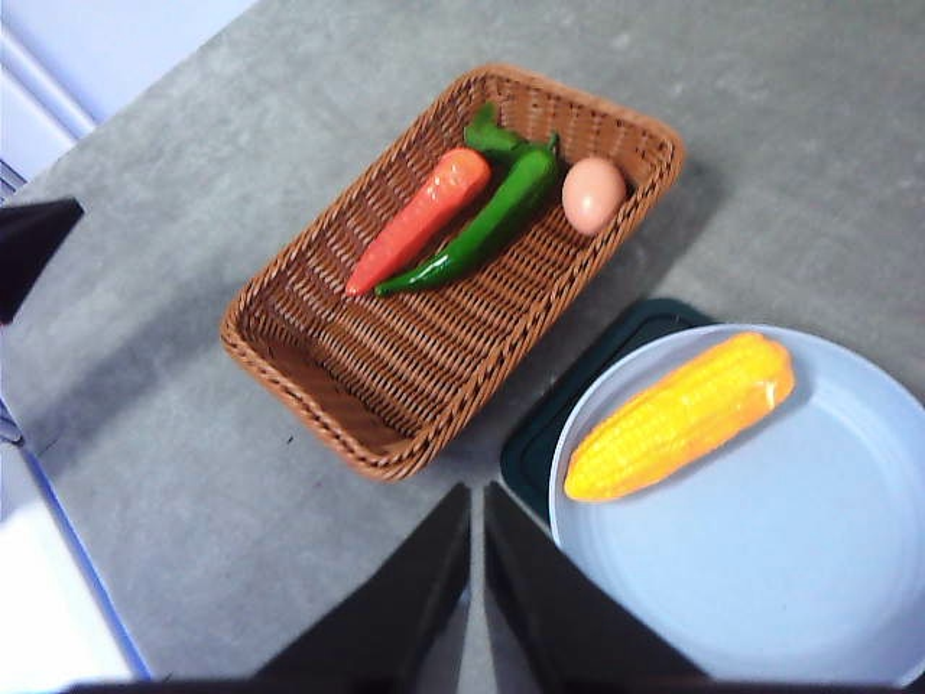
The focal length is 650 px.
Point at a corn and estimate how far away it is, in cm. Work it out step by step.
Location: (680, 414)
Edges: (565, 491), (786, 351)
Size in the image = √((786 - 565)² + (491 - 351)²) = 262 px
Actual size ≈ 13.7 cm
Depth = focal length × actual size / size in the image = 650 × 13.7 / 262 = 34.0 cm
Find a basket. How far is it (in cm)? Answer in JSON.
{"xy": [333, 420], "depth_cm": 37.8}
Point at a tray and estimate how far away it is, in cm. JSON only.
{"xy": [574, 393], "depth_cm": 40.7}
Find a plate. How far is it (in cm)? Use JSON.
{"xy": [810, 579], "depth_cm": 32.3}
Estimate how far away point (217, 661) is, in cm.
38.8
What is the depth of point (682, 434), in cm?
33.5
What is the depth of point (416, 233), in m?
0.462
